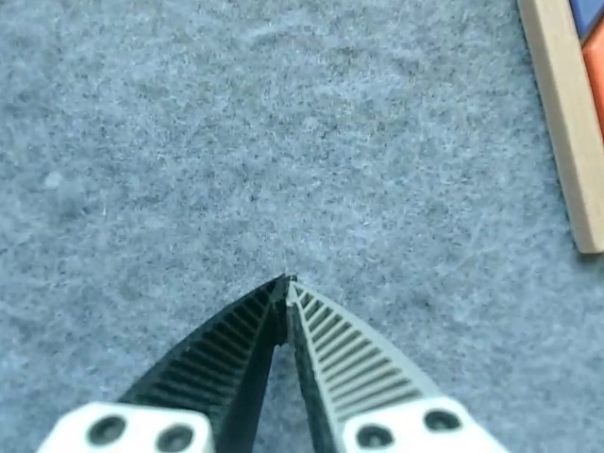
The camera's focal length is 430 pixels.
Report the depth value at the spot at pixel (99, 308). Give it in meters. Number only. 0.134
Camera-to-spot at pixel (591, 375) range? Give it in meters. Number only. 0.128
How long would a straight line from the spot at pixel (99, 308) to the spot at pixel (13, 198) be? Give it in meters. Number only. 0.045
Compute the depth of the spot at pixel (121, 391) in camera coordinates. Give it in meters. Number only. 0.132
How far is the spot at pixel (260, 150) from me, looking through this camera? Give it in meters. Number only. 0.137
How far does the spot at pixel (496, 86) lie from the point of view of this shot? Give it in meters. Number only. 0.137
